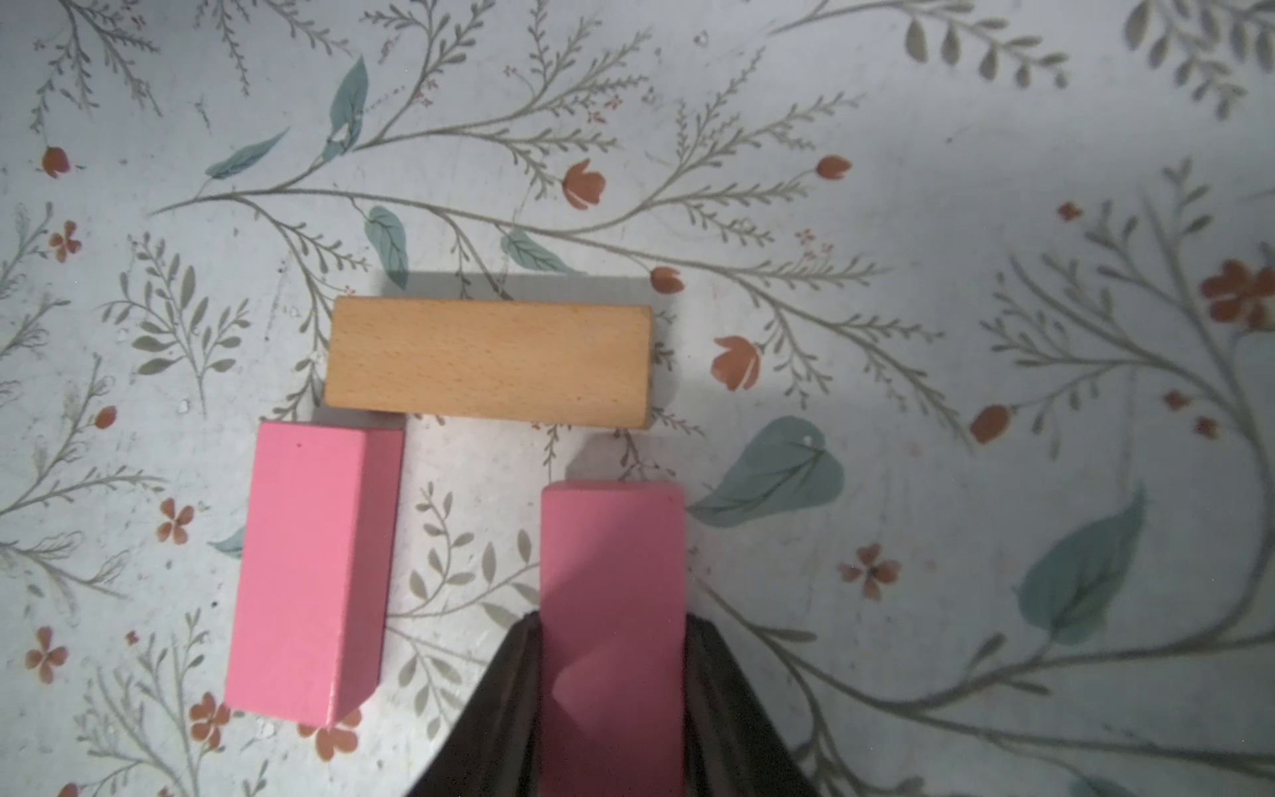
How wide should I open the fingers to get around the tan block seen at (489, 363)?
2.4 centimeters
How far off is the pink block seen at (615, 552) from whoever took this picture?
8.2 centimeters
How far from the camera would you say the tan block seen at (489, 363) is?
9.7 centimeters
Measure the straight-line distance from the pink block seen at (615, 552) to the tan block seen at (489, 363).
4.6 centimeters
